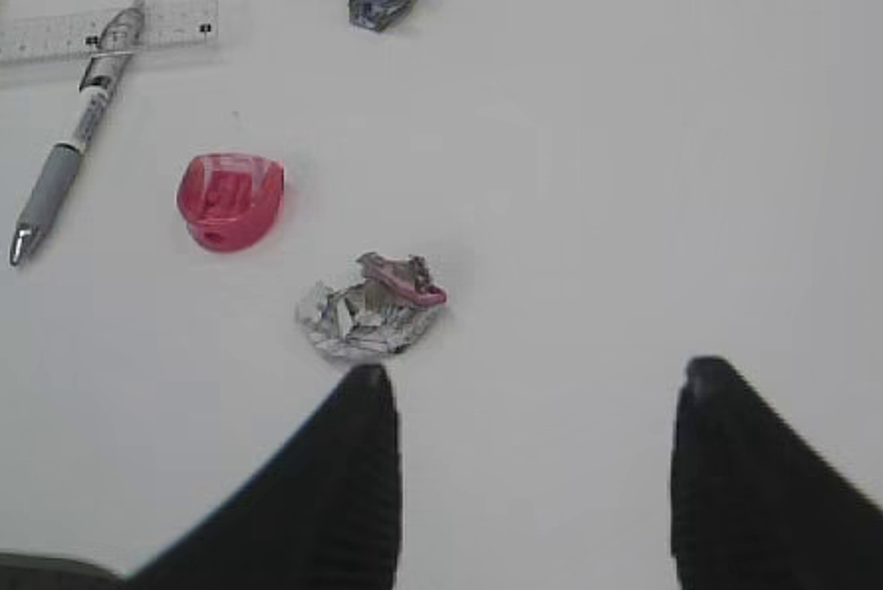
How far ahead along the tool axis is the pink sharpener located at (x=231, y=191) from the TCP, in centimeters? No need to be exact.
~26 centimeters
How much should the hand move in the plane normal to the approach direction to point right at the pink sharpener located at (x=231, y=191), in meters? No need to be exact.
0.12 meters left; 0.09 meters down
